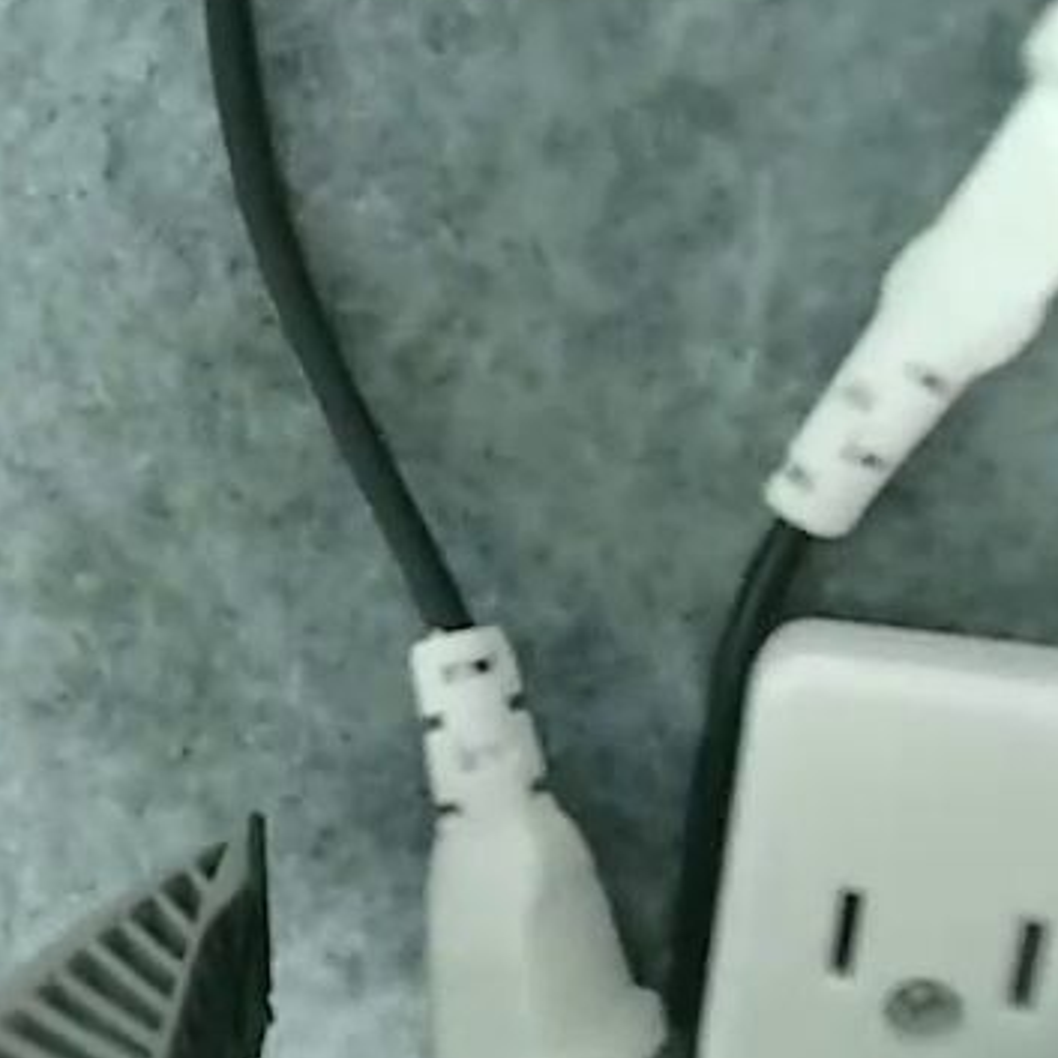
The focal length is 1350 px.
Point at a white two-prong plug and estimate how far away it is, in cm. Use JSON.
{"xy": [537, 1014], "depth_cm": 10.4}
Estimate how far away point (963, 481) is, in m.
0.109
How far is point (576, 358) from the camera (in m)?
0.115
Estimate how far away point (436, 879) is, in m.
0.112
